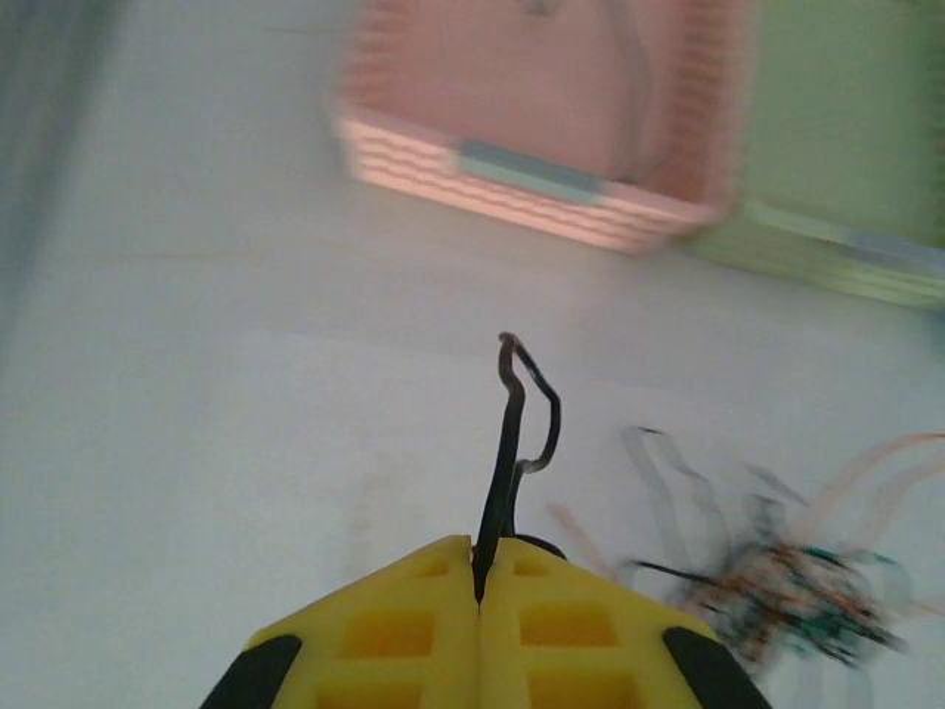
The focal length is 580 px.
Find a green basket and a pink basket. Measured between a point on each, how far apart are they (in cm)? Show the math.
Green basket: pixel (842, 207), depth ≈ 41.8 cm
Pink basket: pixel (582, 121), depth ≈ 39.4 cm
Difference in the image plane ≈ 20.1 cm
Depth difference = 41.8 − 39.4 = 2.4 cm
Straight-line distance = √(difference in the image plane² + depth difference²) = √(20.1² + 2.4²) = 20.2 cm
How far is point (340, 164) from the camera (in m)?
0.359
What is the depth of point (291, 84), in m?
0.366
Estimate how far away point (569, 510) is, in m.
0.337
